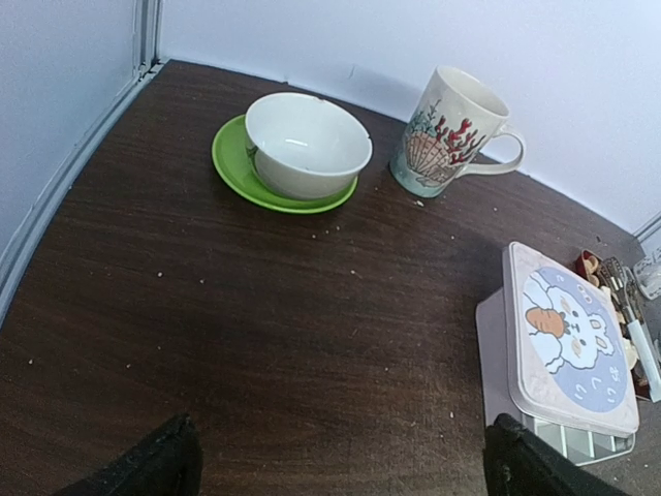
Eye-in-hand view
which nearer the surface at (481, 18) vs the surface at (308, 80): The surface at (481, 18).
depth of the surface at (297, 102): 32 cm.
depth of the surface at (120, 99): 36 cm.
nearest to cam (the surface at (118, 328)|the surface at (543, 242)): The surface at (118, 328).
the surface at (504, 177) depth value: 52 cm.
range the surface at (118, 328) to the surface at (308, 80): 43 cm.
